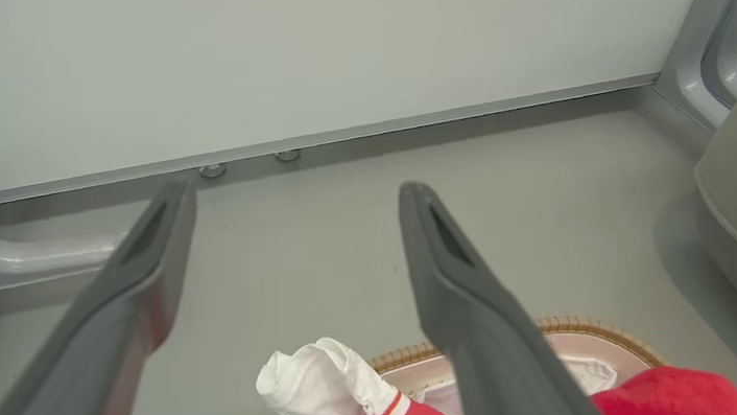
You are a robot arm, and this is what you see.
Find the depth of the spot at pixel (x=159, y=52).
Approx. 496 mm
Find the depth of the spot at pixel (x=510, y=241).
Approx. 653 mm
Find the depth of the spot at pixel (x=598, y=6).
Approx. 651 mm
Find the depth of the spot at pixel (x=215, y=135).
Approx. 597 mm
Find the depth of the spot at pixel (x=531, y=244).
Approx. 653 mm
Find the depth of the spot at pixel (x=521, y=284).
Approx. 611 mm
